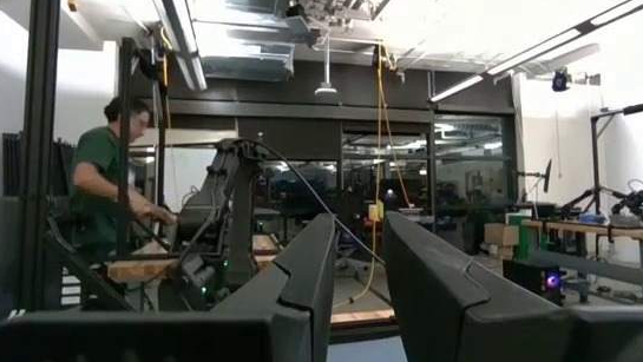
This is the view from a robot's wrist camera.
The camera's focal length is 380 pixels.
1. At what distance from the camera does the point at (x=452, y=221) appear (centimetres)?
~494.6 centimetres
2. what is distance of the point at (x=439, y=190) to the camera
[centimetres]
~493.3 centimetres
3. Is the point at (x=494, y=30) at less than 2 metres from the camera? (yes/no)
No
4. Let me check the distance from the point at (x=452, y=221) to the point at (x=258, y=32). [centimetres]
~327.7 centimetres
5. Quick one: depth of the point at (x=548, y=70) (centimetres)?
~473.5 centimetres
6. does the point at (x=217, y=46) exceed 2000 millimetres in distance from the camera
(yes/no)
Yes
